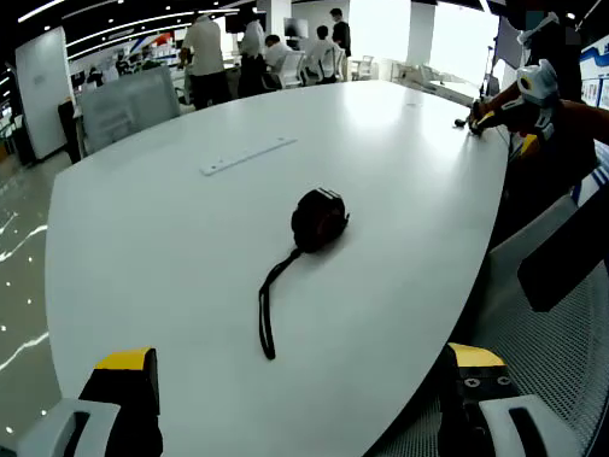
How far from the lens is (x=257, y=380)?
24.2 cm

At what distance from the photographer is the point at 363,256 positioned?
379 millimetres

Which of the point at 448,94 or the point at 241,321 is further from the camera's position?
the point at 448,94

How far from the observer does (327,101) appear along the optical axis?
105.1 cm

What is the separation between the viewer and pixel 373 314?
305 mm

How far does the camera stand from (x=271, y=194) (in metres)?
0.494

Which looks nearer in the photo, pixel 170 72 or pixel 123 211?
pixel 123 211

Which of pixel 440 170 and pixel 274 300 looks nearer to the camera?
pixel 274 300

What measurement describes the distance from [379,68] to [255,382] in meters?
5.791

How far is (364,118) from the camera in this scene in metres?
0.887

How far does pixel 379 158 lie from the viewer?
24.68 inches

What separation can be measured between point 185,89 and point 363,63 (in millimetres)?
3332

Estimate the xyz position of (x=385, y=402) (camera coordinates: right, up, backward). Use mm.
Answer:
(86, -188, -220)

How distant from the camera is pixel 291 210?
1.508 ft

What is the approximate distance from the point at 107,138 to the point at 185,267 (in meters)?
0.883

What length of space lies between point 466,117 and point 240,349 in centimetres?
150.8

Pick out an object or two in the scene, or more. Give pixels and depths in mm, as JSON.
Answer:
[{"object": "tape measure", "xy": [318, 218], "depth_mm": 358}]

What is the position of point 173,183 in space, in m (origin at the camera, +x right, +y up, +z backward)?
(-0.304, 0.102, -0.531)
